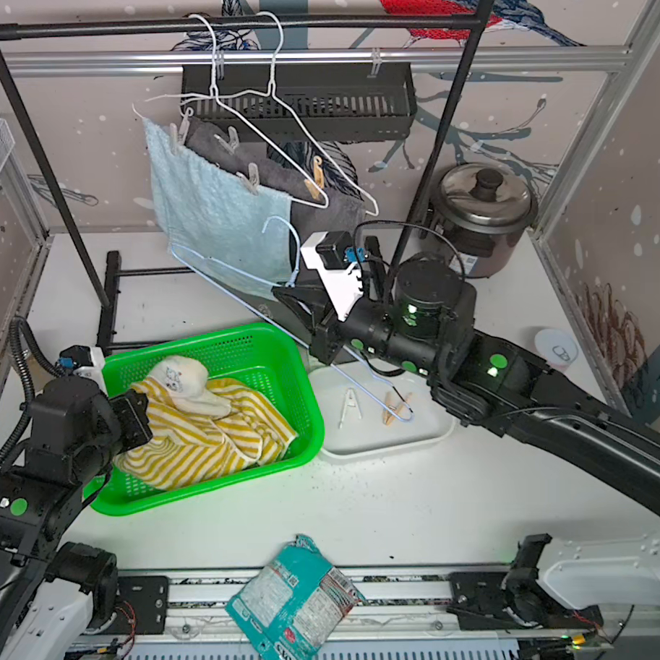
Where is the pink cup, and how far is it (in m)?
(559, 348), 0.957 m
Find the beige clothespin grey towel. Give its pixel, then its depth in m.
(230, 146), 0.818 m
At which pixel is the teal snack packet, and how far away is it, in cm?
(298, 604), 71.6 cm
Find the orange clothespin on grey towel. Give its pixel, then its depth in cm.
(316, 168), 74.4 cm
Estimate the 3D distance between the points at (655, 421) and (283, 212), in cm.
75.7
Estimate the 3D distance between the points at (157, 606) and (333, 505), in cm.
29.9
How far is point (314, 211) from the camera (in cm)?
77.2
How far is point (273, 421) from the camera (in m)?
0.898
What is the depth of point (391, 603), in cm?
76.2
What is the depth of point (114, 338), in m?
1.050
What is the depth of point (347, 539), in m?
0.822
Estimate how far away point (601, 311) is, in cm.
106.5
